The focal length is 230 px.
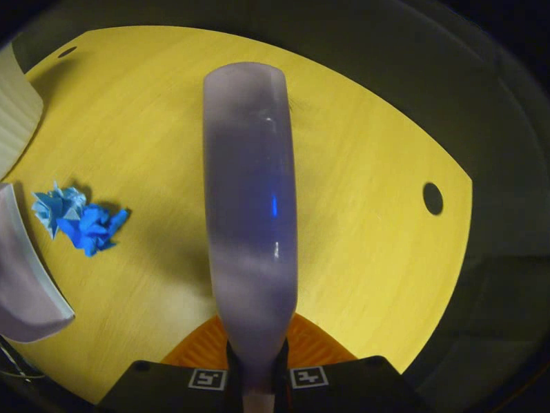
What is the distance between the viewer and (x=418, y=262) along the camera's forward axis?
257 mm

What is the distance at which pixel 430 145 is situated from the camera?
0.335 metres

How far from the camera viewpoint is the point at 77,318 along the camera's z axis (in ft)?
0.454

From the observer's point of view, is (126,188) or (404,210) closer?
(126,188)

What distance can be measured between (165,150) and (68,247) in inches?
6.69

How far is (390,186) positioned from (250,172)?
253mm

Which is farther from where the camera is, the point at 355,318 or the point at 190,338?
the point at 355,318

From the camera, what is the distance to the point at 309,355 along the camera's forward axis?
0.261 feet

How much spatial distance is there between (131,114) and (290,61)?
27.5 cm

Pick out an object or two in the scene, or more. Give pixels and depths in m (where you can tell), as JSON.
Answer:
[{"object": "paper balls", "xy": [81, 220]}, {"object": "desktop", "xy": [360, 193], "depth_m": 0.258}, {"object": "dustpan", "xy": [4, 266]}, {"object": "grey small broom", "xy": [249, 200]}]

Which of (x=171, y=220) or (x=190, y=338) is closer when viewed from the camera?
(x=190, y=338)

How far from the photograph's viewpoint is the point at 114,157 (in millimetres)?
199

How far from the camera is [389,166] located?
0.934ft

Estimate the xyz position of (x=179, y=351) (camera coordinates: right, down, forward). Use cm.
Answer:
(-4.3, 7.7, 7.6)

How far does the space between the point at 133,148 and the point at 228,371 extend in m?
0.254

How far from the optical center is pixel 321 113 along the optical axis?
0.280 meters

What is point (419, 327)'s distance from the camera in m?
0.233

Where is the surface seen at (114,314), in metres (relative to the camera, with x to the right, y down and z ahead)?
(-0.162, 0.125, 0.155)
